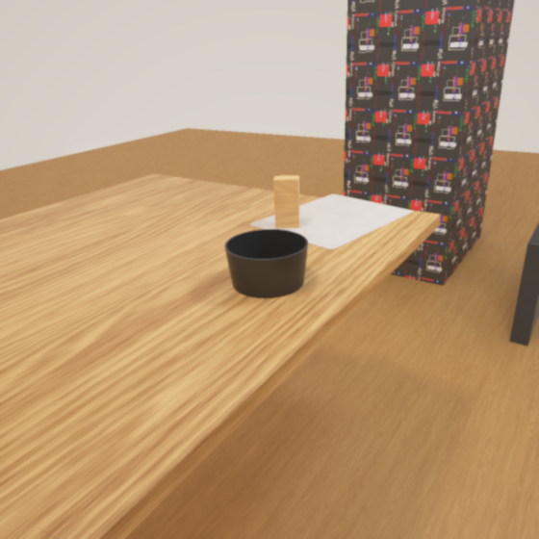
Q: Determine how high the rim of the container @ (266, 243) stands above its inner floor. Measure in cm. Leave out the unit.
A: 6.7
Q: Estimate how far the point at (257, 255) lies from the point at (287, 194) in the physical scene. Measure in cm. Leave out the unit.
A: 21.5
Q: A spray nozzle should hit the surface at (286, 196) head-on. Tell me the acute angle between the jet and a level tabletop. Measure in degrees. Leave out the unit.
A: 0
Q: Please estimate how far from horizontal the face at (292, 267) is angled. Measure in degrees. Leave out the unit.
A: 84
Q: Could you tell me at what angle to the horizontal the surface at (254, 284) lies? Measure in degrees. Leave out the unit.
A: 83
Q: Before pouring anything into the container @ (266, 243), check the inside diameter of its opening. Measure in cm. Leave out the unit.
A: 13.0
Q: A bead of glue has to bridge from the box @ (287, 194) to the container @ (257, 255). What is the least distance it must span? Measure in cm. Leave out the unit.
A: 19.2
